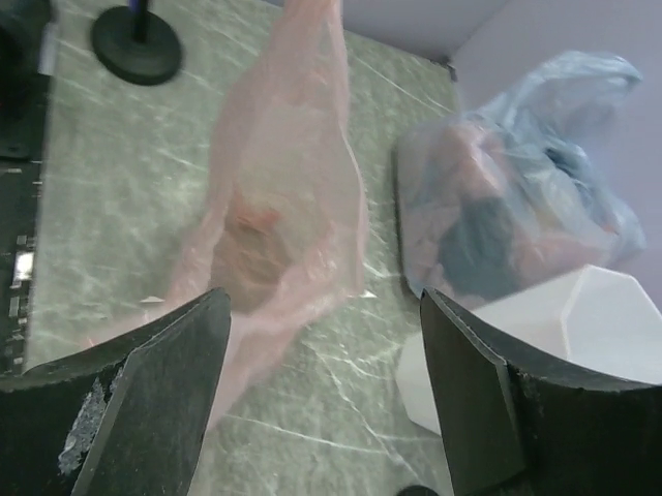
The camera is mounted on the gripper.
How far does point 347,318 lie from the point of view of this shot?
=> 58.8 cm
How far does point 55,79 lie from the point of view of this shot?
=> 48.6 cm
How far does point 73,454 lie from the point of view of this shot?
=> 6.5 cm
How far does point 127,293 lie from the point of view of this shot?
=> 45.8 cm
How far does point 418,177 lie from the point of view of this shot?
=> 60.7 cm
